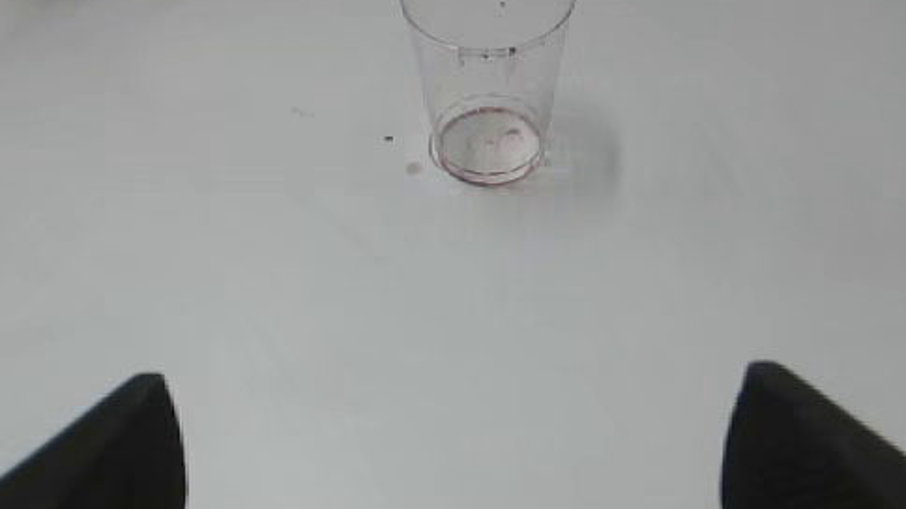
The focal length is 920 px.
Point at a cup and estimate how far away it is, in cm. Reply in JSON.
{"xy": [487, 6], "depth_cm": 42.1}
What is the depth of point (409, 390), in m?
0.369
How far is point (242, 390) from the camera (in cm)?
37.3
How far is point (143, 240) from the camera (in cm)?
42.1
